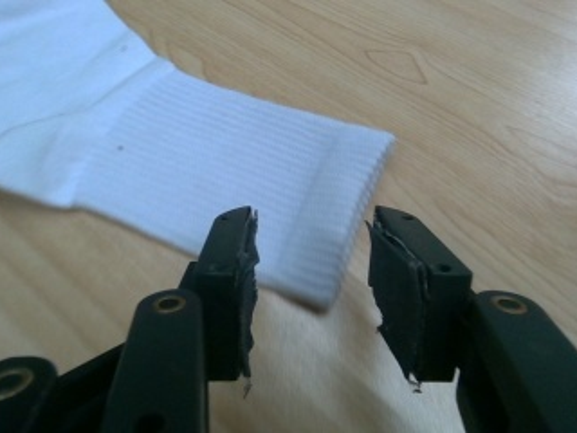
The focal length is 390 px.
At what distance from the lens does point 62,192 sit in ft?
0.47

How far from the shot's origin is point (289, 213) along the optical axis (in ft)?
0.47

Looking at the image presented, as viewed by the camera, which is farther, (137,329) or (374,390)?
(374,390)

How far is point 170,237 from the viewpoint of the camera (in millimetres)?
140

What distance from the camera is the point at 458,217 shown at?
14.2 cm

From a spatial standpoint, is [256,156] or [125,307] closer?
[125,307]

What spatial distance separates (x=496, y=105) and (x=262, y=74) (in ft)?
0.33

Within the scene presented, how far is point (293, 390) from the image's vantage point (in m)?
0.12

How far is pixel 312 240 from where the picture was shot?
137 mm

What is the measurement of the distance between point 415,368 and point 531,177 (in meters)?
0.11

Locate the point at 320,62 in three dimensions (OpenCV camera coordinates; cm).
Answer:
(1.4, -7.0, 17.7)

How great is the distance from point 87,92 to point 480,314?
0.564 feet

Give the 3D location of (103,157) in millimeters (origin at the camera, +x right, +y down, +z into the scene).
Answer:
(-73, -23, 152)

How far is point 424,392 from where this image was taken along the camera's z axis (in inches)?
4.61

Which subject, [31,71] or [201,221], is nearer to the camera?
[201,221]

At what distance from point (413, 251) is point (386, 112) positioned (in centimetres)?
9.9

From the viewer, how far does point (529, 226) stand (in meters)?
0.14

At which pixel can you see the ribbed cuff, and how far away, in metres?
(330, 224), 0.139 metres
